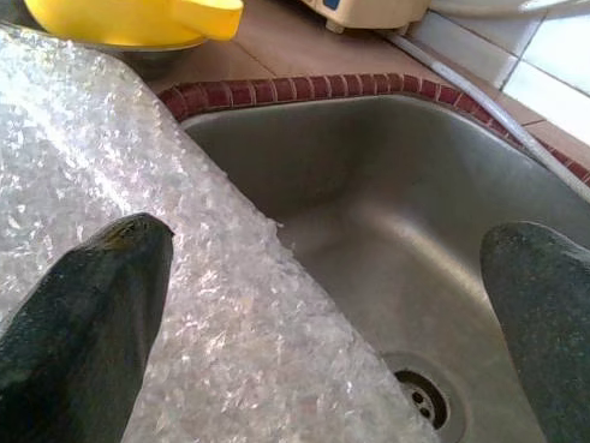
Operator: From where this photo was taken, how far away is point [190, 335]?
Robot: 5.2 in
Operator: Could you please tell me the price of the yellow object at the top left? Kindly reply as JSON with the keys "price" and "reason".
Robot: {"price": null, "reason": "The photo does not show what the yellow object cost, so I can't tell."}
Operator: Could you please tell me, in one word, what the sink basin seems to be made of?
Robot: Metal
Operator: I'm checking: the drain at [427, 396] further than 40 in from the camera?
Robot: No
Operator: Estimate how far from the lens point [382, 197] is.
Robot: 19.5 in
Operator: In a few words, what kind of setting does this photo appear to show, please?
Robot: A tiled counter with a sink
